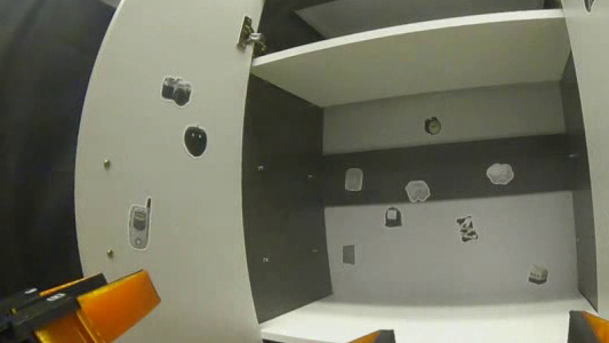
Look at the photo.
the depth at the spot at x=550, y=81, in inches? Approximately 21.6 inches.
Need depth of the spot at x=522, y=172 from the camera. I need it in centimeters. Approximately 56.3 centimeters.
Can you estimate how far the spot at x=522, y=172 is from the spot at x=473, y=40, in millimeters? Approximately 295 millimeters.
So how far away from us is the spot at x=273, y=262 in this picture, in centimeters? Approximately 61.0 centimeters.
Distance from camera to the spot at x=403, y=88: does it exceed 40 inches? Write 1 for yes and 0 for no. 0
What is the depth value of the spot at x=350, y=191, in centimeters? Approximately 74.7 centimeters.
